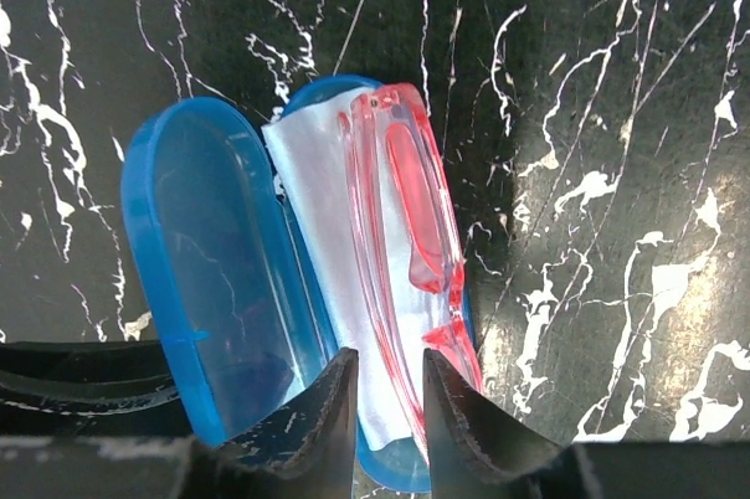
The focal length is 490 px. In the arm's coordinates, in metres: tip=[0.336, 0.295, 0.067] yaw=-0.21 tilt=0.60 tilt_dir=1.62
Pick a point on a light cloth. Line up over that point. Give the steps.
Light cloth: at (318, 221)
Going straight down, the gripper lands at: (403, 332)
Error right in the picture ~ -0.029 m
Error up in the picture ~ 0.040 m
Picture right, in the arm's axes = (cos(yaw), sin(yaw)) = (cos(-0.21), sin(-0.21)) = (0.978, -0.208)
Picture up, in the arm's axes = (-sin(yaw), cos(yaw)) = (0.208, 0.978)
Move = error right * picture right + error up * picture up = -0.029 * (0.978, -0.208) + 0.040 * (0.208, 0.978) = (-0.020, 0.045) m
New position = tip + move = (0.336, 0.295) + (-0.020, 0.045) = (0.316, 0.340) m
Distance to move = sqrt((-0.020)**2 + 0.045**2) = 0.049 m
Already lined up (within 0.02 m)? 0.049 >= 0.02, so no
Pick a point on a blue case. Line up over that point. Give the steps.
Blue case: at (402, 463)
Going straight down, the gripper lands at: (403, 332)
Error right in the picture ~ -0.003 m
Error up in the picture ~ -0.065 m
Picture right, in the arm's axes = (cos(yaw), sin(yaw)) = (cos(-0.21), sin(-0.21)) = (0.978, -0.208)
Picture up, in the arm's axes = (-sin(yaw), cos(yaw)) = (0.208, 0.978)
Move = error right * picture right + error up * picture up = -0.003 * (0.978, -0.208) + (-0.065) * (0.208, 0.978) = (-0.016, -0.063) m
New position = tip + move = (0.336, 0.295) + (-0.016, -0.063) = (0.320, 0.232) m
Distance to move = sqrt((-0.016)**2 + (-0.063)**2) = 0.065 m
Already lined up (within 0.02 m)? 0.065 >= 0.02, so no
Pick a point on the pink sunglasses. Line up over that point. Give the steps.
Pink sunglasses: at (409, 209)
Going straight down, the gripper lands at: (403, 332)
Error right in the picture ~ 0.002 m
Error up in the picture ~ 0.044 m
Picture right, in the arm's axes = (cos(yaw), sin(yaw)) = (cos(-0.21), sin(-0.21)) = (0.978, -0.208)
Picture up, in the arm's axes = (-sin(yaw), cos(yaw)) = (0.208, 0.978)
Move = error right * picture right + error up * picture up = 0.002 * (0.978, -0.208) + 0.044 * (0.208, 0.978) = (0.011, 0.043) m
New position = tip + move = (0.336, 0.295) + (0.011, 0.043) = (0.347, 0.338) m
Distance to move = sqrt(0.011**2 + 0.043**2) = 0.044 m
Already lined up (within 0.02 m)? 0.044 >= 0.02, so no
